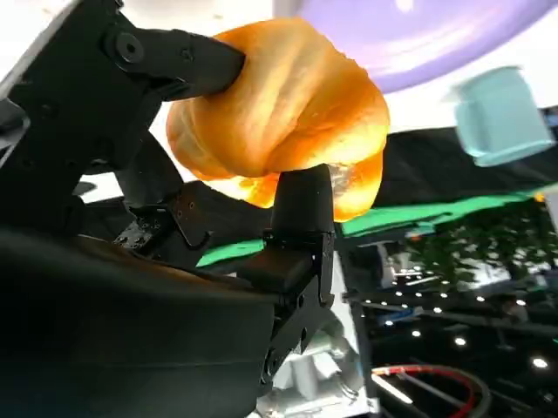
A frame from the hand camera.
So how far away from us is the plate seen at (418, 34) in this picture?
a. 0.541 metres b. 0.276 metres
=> b. 0.276 metres
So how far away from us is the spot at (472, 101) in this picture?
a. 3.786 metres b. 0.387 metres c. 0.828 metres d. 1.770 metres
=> b. 0.387 metres
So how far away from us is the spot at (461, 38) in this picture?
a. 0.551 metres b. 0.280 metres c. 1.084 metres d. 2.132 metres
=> b. 0.280 metres
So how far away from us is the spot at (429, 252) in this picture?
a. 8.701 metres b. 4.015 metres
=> b. 4.015 metres
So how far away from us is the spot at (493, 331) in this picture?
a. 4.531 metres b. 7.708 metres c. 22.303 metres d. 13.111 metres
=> a. 4.531 metres
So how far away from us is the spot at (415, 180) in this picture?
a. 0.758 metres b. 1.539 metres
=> a. 0.758 metres
